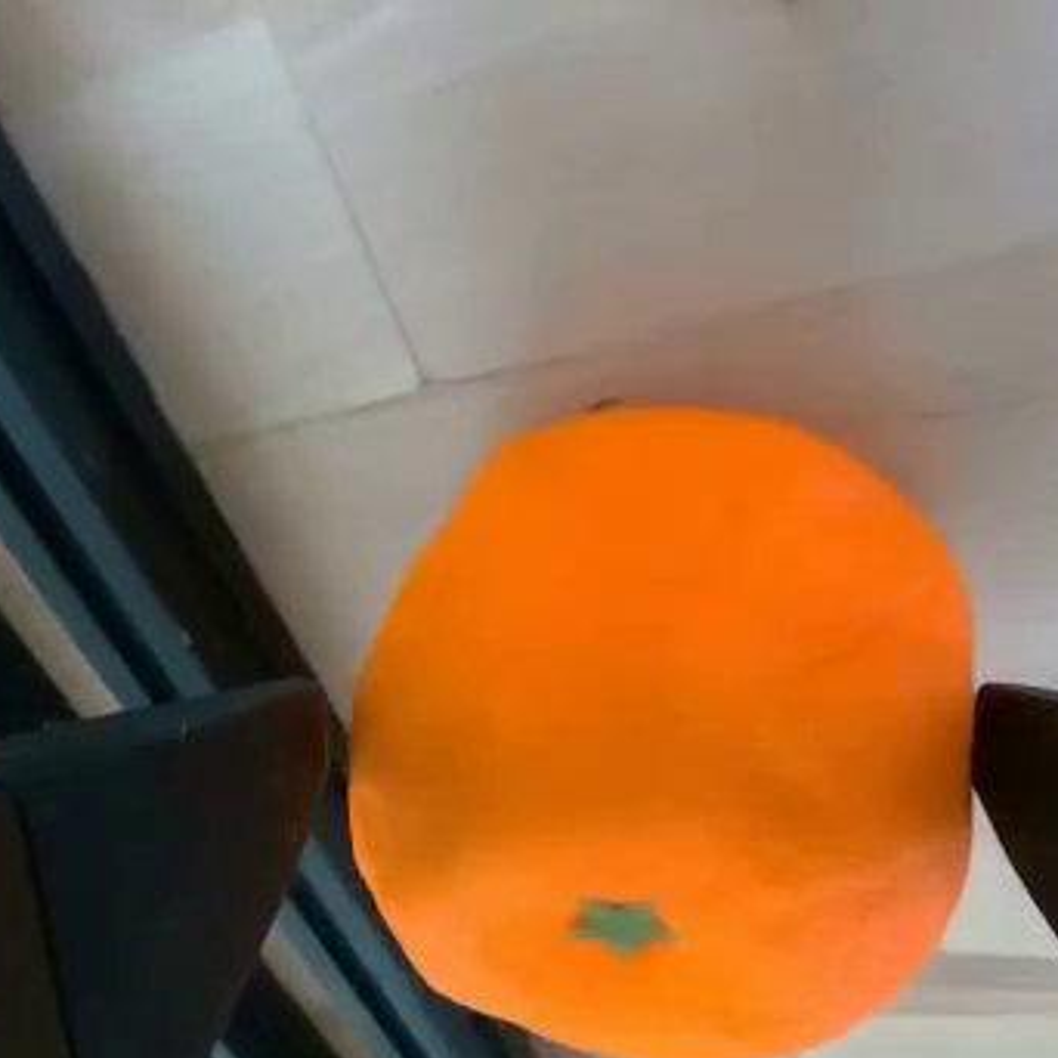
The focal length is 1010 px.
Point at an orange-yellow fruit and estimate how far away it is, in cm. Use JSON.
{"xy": [663, 716], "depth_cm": 9.8}
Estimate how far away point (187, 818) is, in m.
0.080
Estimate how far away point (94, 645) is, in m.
0.150
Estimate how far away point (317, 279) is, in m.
0.127
